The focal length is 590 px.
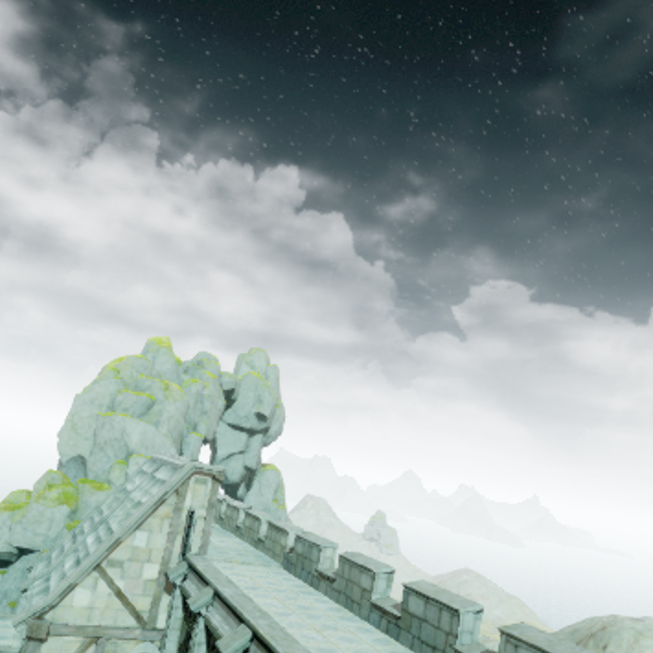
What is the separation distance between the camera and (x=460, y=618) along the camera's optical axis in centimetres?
1260

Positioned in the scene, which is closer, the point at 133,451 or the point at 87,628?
the point at 87,628

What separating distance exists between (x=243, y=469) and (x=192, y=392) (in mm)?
14311

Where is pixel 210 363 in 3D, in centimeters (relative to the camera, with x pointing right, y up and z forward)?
(-1001, -366, 4966)

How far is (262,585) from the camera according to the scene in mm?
17992

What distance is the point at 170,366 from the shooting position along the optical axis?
45.5 m

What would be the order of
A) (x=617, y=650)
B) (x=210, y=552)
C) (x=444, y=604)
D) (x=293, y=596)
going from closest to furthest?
(x=444, y=604), (x=293, y=596), (x=210, y=552), (x=617, y=650)

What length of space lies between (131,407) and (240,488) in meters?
22.1

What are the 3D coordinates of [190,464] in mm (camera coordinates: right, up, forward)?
(-5081, -5314, 21176)

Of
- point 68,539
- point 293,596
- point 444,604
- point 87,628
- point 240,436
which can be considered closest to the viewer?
point 444,604

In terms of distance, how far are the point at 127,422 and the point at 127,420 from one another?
4.6 inches

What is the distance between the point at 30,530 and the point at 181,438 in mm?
10523

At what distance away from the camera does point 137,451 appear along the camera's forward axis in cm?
3564

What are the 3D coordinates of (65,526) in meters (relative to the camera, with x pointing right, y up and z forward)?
(-14.97, -11.74, 32.05)

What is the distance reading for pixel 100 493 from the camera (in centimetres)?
3360

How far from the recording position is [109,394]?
3798cm

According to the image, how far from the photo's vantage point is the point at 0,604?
3168 cm

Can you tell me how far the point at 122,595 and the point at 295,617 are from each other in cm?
812

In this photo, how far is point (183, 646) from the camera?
61.3 feet

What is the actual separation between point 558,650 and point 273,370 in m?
50.5

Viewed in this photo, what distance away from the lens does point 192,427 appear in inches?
1711

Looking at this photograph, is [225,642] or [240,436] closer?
[225,642]
